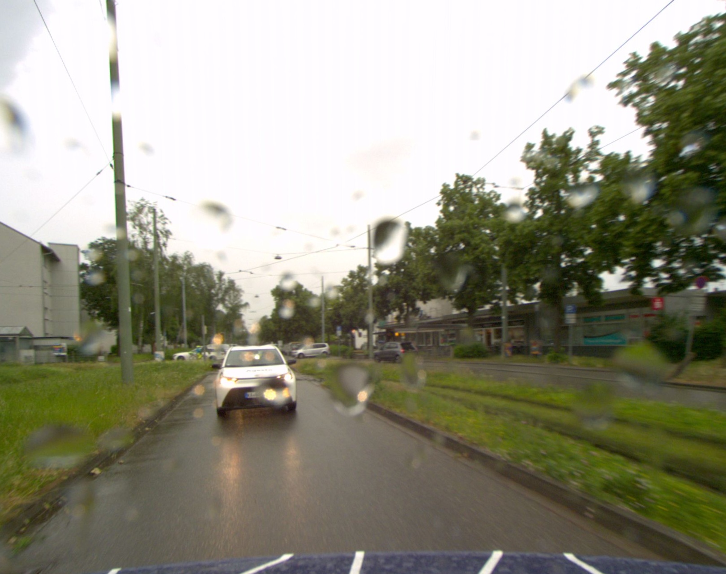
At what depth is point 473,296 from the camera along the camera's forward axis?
2742cm

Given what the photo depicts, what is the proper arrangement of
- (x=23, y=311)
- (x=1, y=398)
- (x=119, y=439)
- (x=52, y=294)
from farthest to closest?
1. (x=52, y=294)
2. (x=23, y=311)
3. (x=1, y=398)
4. (x=119, y=439)

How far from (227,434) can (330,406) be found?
3352 mm

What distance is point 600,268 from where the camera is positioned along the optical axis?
17.4 m

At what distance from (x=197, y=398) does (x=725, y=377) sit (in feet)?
54.3

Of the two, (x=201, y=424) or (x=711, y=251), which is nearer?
(x=201, y=424)

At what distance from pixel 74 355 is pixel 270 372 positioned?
34157 millimetres

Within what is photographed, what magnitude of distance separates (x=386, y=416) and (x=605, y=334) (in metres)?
22.8

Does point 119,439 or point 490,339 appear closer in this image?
point 119,439

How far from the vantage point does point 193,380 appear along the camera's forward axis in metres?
16.3

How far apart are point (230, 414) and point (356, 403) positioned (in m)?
3.08

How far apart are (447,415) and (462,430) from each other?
153 cm

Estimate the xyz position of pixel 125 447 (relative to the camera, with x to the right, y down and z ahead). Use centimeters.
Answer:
(-393, 265, 640)

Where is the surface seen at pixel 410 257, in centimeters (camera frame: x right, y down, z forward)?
(462, -268, 4012)

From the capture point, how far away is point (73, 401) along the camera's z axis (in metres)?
8.67

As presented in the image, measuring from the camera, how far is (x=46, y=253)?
40.6m

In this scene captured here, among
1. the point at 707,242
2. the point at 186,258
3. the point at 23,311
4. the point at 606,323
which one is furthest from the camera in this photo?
the point at 186,258

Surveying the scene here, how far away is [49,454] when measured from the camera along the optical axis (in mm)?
4850

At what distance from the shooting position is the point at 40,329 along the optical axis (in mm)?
39004

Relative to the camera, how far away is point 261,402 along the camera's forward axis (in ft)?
26.5

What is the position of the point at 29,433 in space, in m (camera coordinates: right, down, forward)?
(-4.70, 2.05, 5.48)

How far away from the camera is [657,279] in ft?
57.6

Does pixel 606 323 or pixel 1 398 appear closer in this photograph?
pixel 1 398
